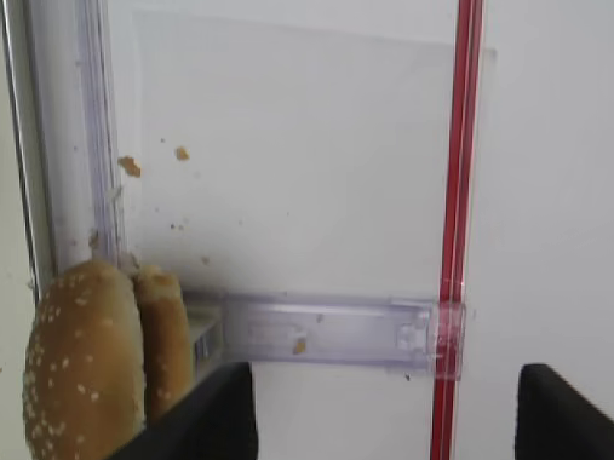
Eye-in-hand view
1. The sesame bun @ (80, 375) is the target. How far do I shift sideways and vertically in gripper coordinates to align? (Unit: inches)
left: 3.8in and down: 1.3in
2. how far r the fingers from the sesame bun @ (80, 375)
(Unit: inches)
4.7in
